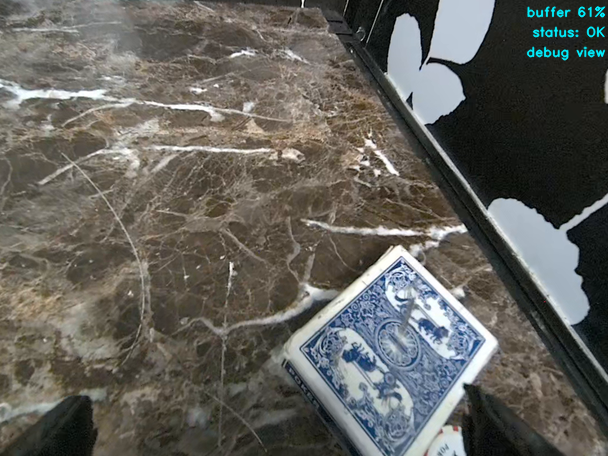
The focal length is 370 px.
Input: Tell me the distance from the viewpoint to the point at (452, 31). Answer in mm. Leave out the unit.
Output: 355
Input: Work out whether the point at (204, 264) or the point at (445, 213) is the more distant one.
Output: point at (445, 213)
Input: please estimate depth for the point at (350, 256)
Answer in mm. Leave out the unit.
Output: 230
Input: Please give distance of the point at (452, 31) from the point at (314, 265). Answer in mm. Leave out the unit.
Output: 273
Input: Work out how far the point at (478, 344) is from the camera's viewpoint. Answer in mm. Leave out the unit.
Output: 196
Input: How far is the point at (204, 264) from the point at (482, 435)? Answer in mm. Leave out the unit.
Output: 148
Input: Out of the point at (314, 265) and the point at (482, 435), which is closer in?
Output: point at (482, 435)
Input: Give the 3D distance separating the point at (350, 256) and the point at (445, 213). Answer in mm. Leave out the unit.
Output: 87
